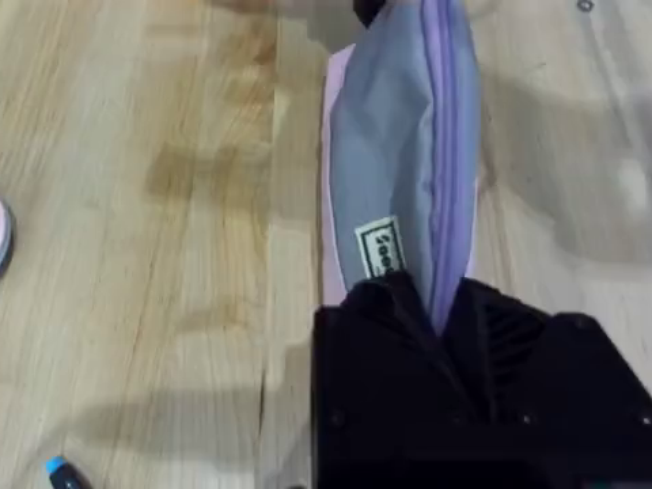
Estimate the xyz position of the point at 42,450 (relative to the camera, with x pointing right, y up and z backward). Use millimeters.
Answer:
(-133, -96, -225)

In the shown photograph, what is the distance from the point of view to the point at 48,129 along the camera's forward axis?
0.297 meters

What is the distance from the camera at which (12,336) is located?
24.5cm

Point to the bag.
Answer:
[395,150]

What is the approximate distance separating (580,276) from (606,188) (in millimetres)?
65

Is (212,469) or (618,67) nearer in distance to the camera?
(212,469)

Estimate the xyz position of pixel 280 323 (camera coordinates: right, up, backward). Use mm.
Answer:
(-24, -42, -258)

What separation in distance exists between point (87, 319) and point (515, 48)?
0.325 metres

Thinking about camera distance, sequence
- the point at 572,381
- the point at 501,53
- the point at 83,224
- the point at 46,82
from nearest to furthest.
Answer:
the point at 572,381 → the point at 83,224 → the point at 46,82 → the point at 501,53

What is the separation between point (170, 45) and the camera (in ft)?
1.088

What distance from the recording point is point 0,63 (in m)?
0.316

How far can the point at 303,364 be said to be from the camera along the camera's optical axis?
0.250m

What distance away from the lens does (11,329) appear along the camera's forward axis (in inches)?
9.69

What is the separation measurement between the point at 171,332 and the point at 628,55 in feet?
1.165

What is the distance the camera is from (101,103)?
0.308 meters

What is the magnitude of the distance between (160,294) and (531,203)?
0.219m

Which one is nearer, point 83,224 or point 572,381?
point 572,381

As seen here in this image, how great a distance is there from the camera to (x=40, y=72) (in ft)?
1.033
